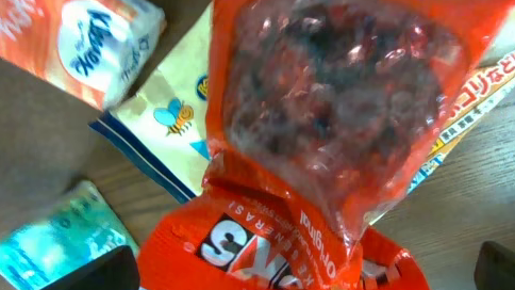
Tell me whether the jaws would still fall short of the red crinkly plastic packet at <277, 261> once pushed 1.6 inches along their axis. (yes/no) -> No.
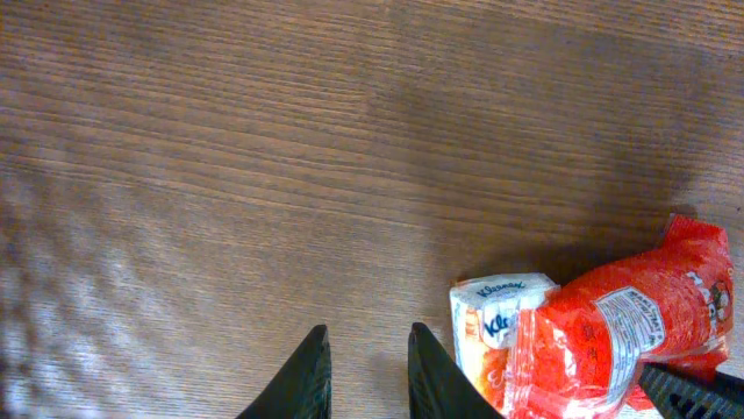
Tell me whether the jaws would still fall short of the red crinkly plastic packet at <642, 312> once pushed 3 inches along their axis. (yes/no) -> No.
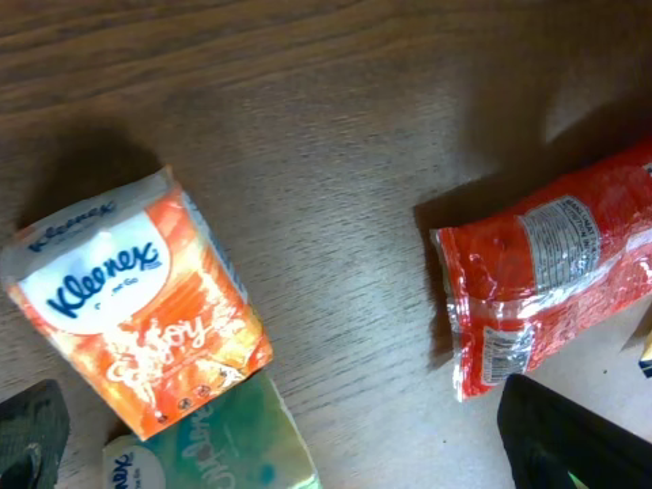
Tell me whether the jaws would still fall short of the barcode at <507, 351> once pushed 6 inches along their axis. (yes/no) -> No.
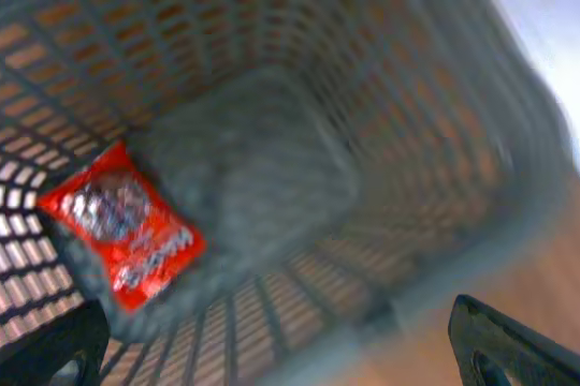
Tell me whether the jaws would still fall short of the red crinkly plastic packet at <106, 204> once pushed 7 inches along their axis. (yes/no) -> Yes.
